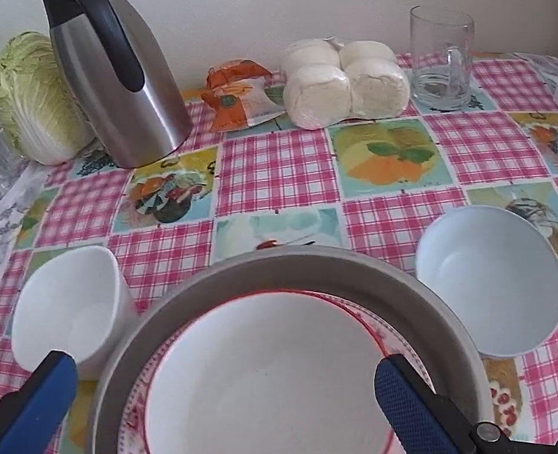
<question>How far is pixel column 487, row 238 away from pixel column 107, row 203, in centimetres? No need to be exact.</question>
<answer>40 cm</answer>
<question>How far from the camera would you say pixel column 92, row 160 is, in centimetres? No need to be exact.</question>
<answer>47 cm</answer>
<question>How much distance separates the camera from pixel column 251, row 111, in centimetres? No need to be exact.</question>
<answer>41 cm</answer>
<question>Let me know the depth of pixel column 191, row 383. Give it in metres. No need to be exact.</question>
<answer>0.17 m</answer>
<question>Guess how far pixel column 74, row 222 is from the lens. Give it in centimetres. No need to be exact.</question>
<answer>38 cm</answer>
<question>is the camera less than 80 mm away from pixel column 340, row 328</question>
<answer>no</answer>
